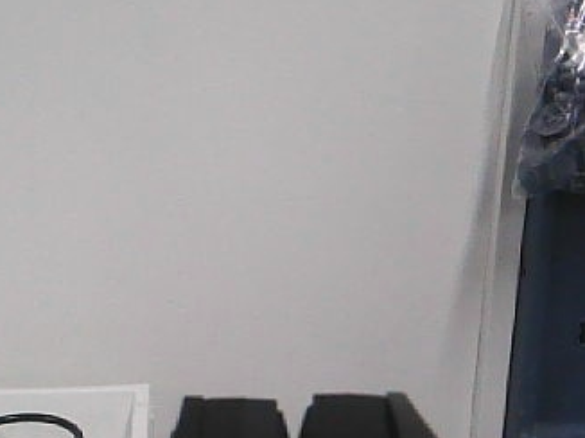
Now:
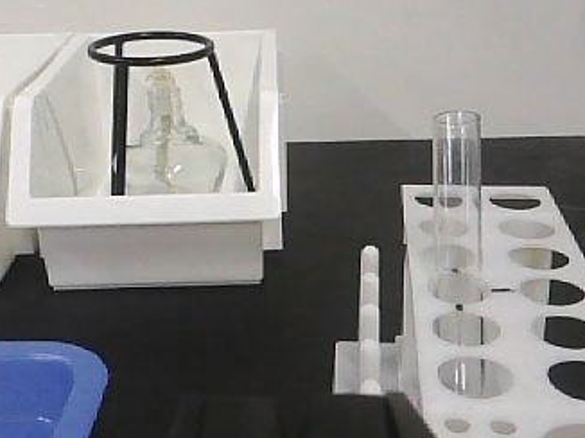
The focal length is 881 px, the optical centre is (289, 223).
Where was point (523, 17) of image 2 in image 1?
[387, 360]
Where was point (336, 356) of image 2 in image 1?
out of view
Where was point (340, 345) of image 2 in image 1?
out of view
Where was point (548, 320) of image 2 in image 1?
out of view
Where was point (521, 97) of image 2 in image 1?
hidden
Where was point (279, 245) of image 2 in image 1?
out of view
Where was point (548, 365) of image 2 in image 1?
out of view
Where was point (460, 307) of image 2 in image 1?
out of view
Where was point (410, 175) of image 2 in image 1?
out of view
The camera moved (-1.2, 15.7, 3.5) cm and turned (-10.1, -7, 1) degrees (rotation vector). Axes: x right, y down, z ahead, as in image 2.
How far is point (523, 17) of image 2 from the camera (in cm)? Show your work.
Match in image 1: (387, 360)
Lens distortion: small
Without the rotation = (387, 360) rotated by (10.1, 7, -1) degrees = (498, 202)
Parallax in y = 202 - 17 = 185 px
Pixels from centre = 202 - 223 = -21 px
Depth = (focal length * move down - pixels from centre * move ahead) / parallax = (881 * 15.7 - (-21) * 3.5) / 185 = (13831.7 - (-73.5)) / 185 = 13905.2 / 185 = 75.2 cm
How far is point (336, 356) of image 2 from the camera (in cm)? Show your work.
Match in image 1: out of view, so can't triangulate
Depth by eye: about 45.6 cm
